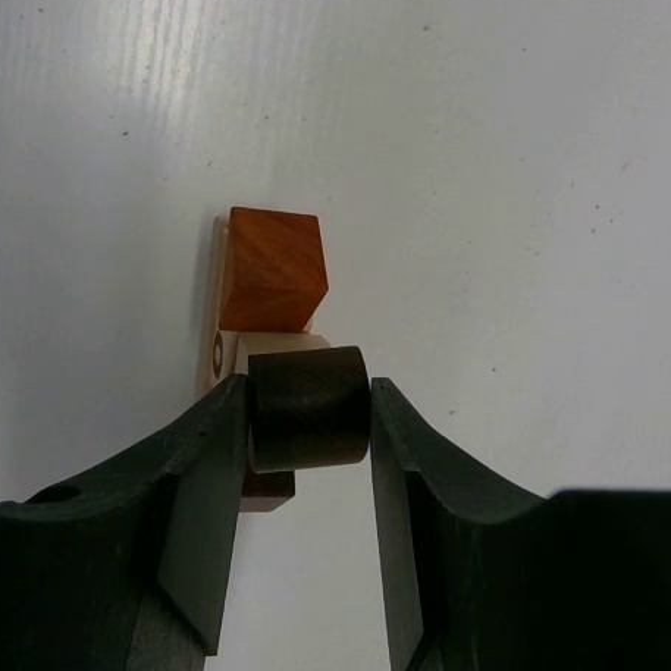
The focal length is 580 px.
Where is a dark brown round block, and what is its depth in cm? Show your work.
Position in the image: (310, 398)
Opposite edges: (304, 352), (313, 466)
Apparent size = √((313 - 304)² + (466 - 352)²) = 114 px
Real size ≈ 3.0 cm
Depth = focal length × real size / apparent size = 580 × 3.0 / 114 = 15.3 cm
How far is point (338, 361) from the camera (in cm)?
15.0
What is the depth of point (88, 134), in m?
0.201
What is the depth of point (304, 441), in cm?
14.5
